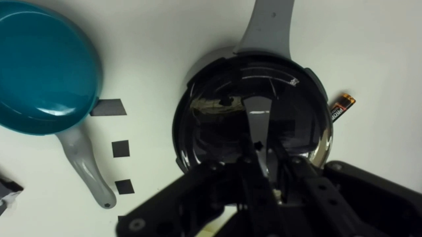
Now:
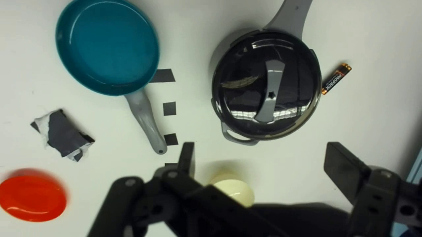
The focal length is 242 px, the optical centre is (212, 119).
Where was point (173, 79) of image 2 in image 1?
[124, 112]
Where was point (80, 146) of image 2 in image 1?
[2, 197]
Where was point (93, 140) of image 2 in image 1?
[20, 188]
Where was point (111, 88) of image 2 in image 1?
[36, 123]
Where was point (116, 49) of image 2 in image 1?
[43, 72]
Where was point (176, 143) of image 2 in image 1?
[131, 191]
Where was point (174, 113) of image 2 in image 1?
[127, 154]
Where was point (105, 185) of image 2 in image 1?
out of view
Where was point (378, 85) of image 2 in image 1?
[388, 121]
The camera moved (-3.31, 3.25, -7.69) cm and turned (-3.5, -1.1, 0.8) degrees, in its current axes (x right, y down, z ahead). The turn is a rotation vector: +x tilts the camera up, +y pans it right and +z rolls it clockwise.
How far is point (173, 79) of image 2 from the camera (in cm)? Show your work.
In image 1: (124, 112)
Lens distortion: small
With the camera's turn undone = (124, 112) rotated by (3.5, 1.1, -0.8) degrees = (129, 98)
Shift in x = 129 - 173 = -44 px
Pixels from centre = 129 - 212 = -83 px
Depth = (focal length * move right - pixels from centre * move ahead) / shift = (242 * (-3.31) - (-83) * (-7.69)) / (-44) = (-801.02 - 638.27) / (-44) = -1439.29 / (-44) = 32.7 cm
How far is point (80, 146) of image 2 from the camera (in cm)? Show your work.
In image 1: (2, 197)
Lens distortion: small
With the camera's turn undone = (2, 197) rotated by (3.5, 1.1, -0.8) degrees = (15, 183)
Shift in x = 15 - 80 = -65 px
Pixels from centre = 15 - 212 = -197 px
Depth = (focal length * move right - pixels from centre * move ahead) / shift = (242 * (-3.31) - (-197) * (-7.69)) / (-65) = (-801.02 - 1514.93) / (-65) = -2315.95 / (-65) = 35.6 cm
